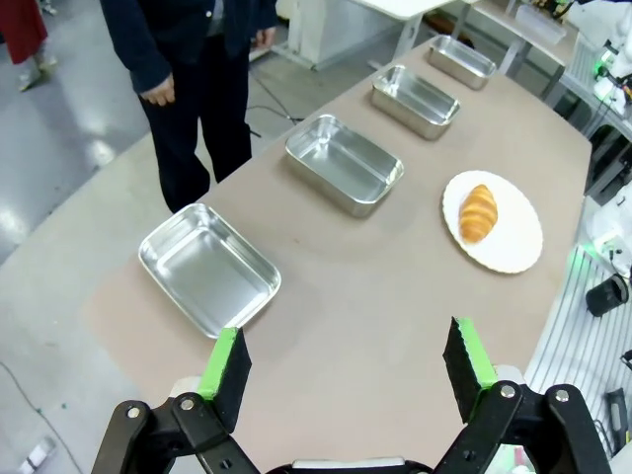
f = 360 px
> How far from the camera would you say the spot at (361, 358) is? Reply in plain English.
From the look of it, the spot at (361, 358) is 475 mm from the camera.
> Compare the spot at (430, 169) with the croissant at (478, 211): which one is closer to the camera? Reply in plain English.
When the spot at (430, 169) and the croissant at (478, 211) are compared by distance to the camera, the closer is the croissant at (478, 211).
> Tell me the distance between the camera and the spot at (161, 111). Reply in plain English.
The spot at (161, 111) appears at a camera distance of 922 mm.
> Tell me if the spot at (594, 78) is farther away than the spot at (351, 354). Yes or no?
Yes
